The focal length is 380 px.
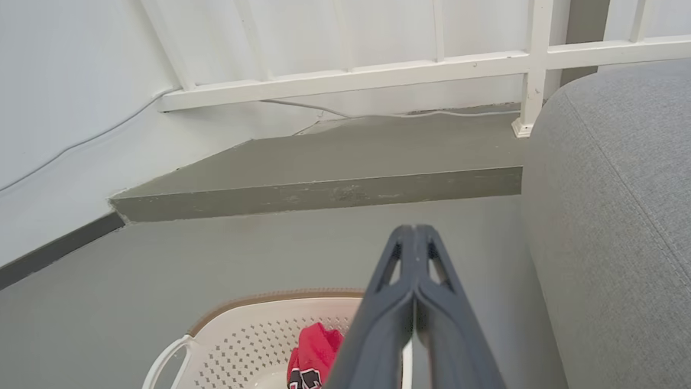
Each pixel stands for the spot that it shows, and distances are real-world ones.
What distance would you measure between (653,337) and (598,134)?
21.2cm

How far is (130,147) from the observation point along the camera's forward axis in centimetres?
95.3

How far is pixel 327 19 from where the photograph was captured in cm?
99.7

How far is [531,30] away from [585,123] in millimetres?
428

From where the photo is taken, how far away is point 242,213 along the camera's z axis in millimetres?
931

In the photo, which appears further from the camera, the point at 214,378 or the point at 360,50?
the point at 360,50

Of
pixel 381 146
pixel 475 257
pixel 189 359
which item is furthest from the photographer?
pixel 381 146

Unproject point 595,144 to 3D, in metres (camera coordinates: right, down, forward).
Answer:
(0.248, -0.050, 0.342)

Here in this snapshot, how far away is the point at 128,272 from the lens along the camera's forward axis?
0.854 m

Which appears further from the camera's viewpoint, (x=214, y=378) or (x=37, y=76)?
(x=37, y=76)

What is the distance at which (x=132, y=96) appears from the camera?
912mm

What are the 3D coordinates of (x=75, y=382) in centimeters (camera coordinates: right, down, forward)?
(-44.1, 30.9, 65.1)

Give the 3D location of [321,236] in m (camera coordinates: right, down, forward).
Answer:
(-0.049, 0.090, 0.806)

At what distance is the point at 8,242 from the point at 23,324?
0.683 ft

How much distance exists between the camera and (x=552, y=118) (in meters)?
0.442

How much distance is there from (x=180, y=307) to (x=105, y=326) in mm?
142

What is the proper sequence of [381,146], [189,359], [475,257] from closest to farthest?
[189,359] → [475,257] → [381,146]

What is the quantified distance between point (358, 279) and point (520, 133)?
50.0 centimetres

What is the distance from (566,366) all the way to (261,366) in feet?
1.360

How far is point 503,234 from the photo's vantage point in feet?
2.264

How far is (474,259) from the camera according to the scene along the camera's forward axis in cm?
65.8

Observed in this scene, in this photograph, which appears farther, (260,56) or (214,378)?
(260,56)

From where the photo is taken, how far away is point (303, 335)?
483mm
